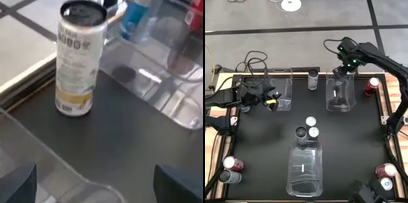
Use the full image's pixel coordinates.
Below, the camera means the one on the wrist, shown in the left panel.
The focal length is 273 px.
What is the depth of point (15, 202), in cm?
7.8
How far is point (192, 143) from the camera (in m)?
0.397
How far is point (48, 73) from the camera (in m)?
0.451
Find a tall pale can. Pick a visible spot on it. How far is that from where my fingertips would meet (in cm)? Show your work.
Where the fingertips would meet: pixel (96, 177), depth ≈ 11.0 cm
Tall pale can: pixel (79, 58), depth ≈ 32.2 cm
Forward = object depth − fingertip depth = 32.2 − 11.0 = 21.2 cm
Right of the fingertips ≈ -0.1 cm
Down from the fingertips ≈ -10.4 cm
Straight-line distance = √(forward² + right² + down²) = √(21.2² + (-0.1)² + (-10.4)²) = 23.6 cm
